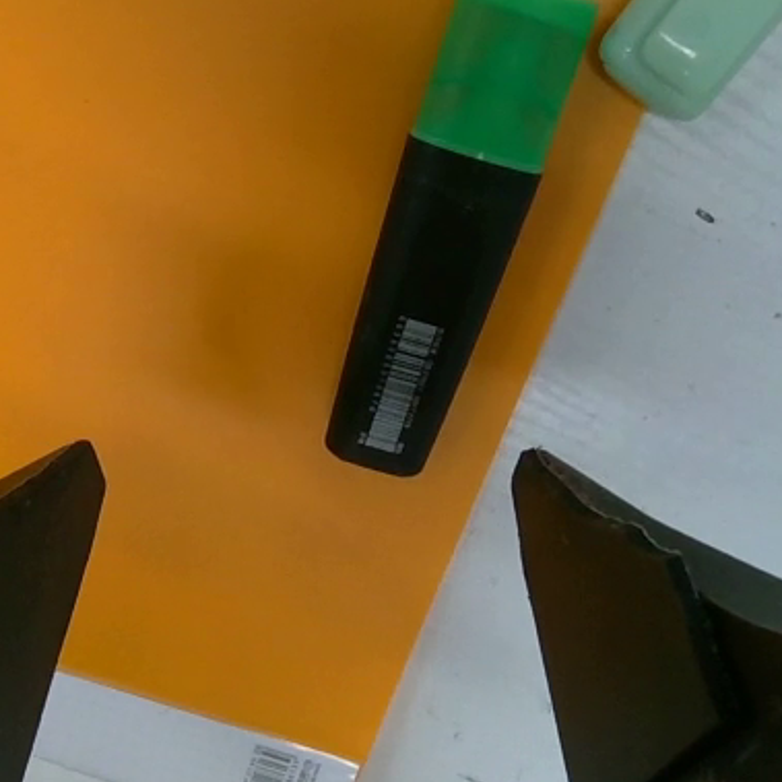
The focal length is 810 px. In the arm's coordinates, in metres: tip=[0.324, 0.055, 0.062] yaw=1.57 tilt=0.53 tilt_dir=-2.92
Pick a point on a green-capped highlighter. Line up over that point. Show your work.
Green-capped highlighter: at (518, 34)
Spot straight below the gripper: (332, 392)
Offset right in the picture ≈ 0.034 m
Offset up in the picture ≈ 0.075 m
Picture right, in the arm's axes = (cos(yaw), sin(yaw)) = (cos(1.57), sin(1.57)) = (0.001, 1.000)
Picture up, in the arm's axes = (-sin(yaw), cos(yaw)) = (-1.000, 0.001)
Move = offset right × picture right + offset up × picture up = 0.034 × (0.001, 1.000) + 0.075 × (-1.000, 0.001) = (-0.075, 0.034) m
Target = tip + move = (0.324, 0.055) + (-0.075, 0.034) = (0.249, 0.089) m
Length of the move = √((-0.075)² + 0.034²) = 0.082 m
Lined up before the move (within 0.02 m)? 0.082 ≥ 0.02, so no
